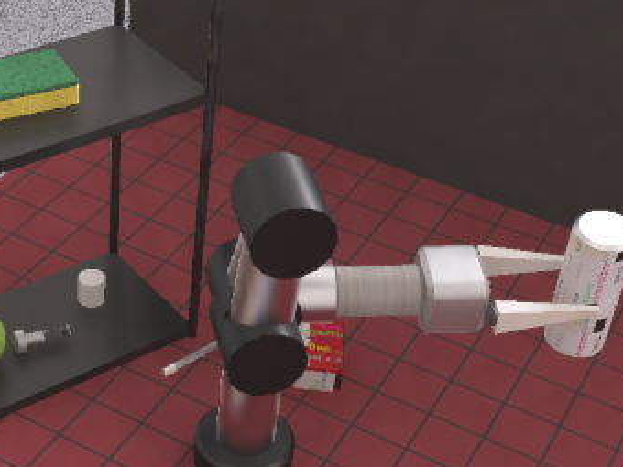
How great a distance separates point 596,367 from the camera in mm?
1352

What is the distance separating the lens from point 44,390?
1.208m

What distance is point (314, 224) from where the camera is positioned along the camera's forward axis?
3.217 feet

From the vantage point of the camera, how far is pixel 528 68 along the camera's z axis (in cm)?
146.4

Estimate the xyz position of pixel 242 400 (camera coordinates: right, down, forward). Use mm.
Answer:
(-60, 145, 1100)

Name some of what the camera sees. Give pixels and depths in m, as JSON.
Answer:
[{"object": "cap", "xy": [90, 288], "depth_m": 1.296}, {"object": "can", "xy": [592, 281], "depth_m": 1.116}]

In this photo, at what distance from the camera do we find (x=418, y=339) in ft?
4.438

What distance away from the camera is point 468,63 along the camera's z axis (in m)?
1.494

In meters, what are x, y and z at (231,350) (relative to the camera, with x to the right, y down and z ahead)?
(-0.066, 0.097, 1.045)

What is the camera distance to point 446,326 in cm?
112.1

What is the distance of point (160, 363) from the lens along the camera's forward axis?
1275 millimetres
